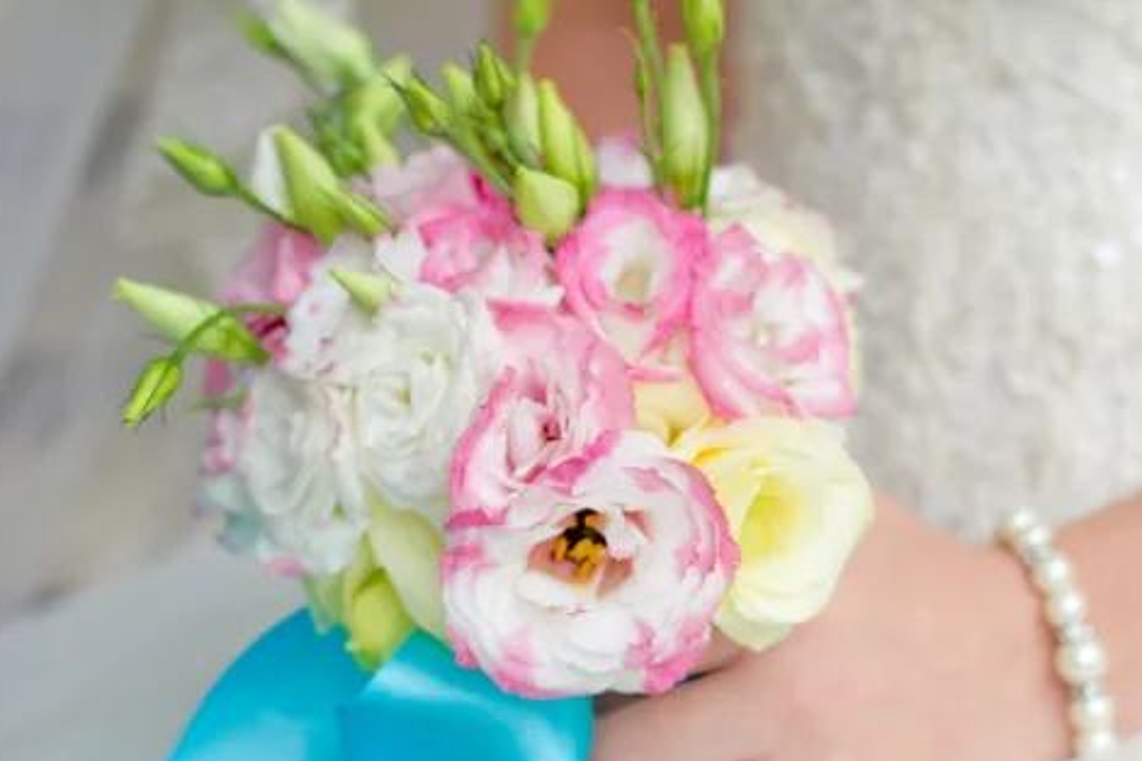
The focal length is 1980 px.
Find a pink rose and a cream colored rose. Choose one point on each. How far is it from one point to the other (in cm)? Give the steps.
Pink rose: at (591, 575), depth ≈ 44.5 cm
Cream colored rose: at (781, 519), depth ≈ 46.3 cm
Difference in the image plane ≈ 4.5 cm
Depth difference = 46.3 − 44.5 = 1.8 cm
Straight-line distance = √(difference in the image plane² + depth difference²) = √(4.5² + 1.8²) = 4.8 cm
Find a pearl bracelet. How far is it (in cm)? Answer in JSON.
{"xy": [1067, 633], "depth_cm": 55.0}
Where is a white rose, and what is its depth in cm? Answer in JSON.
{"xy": [421, 390], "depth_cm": 44.6}
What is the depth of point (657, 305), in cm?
46.2
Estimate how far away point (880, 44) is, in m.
0.663
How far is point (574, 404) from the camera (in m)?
0.433
